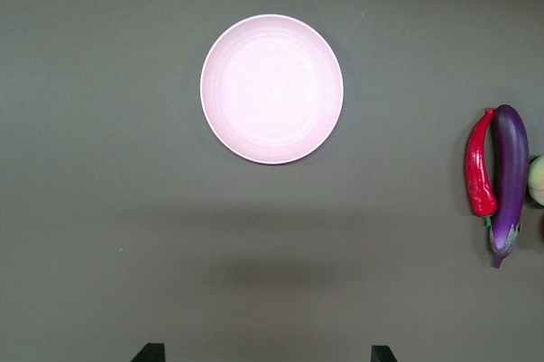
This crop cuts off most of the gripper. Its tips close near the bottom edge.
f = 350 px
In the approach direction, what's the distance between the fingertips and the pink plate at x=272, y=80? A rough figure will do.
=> 35 cm or so.
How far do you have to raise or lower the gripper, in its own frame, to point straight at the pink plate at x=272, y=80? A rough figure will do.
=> Move the gripper 23 cm up.
